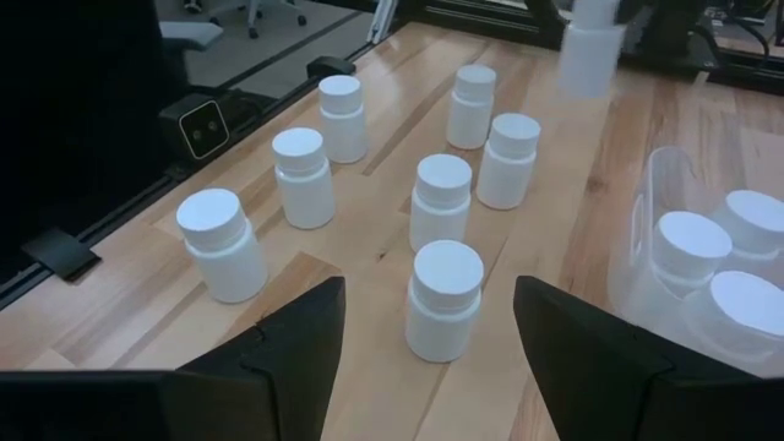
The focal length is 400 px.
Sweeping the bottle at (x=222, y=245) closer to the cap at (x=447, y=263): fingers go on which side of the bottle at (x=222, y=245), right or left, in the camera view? Left
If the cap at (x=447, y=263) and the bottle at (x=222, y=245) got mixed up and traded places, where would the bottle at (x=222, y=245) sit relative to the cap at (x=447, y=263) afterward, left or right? Right
